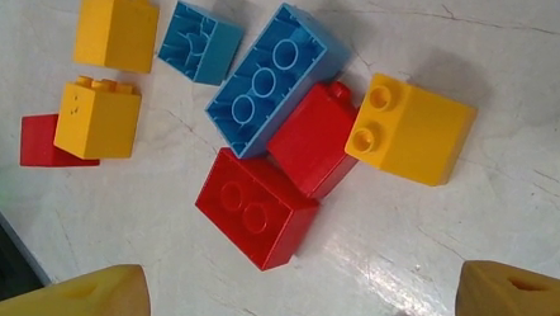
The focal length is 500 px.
Turn this photo 90° to the right: does the red lego at (246, 196) end up below or above the yellow lego at (409, 130)? Above
Suppose the yellow lego at (409, 130) stays put and the red lego at (246, 196) is blown toward it. Would the red lego at (246, 196) drift to the right in the photo? Yes
In OpenGL-style texture coordinates with v = 0 at the bottom of the image, which has the smaller v, the yellow lego at (409, 130) or the red lego at (246, 196)? The red lego
With y measured upward from the image's bottom edge, is the y of the yellow lego at (409, 130) greater than the y of the red lego at (246, 196)? Yes
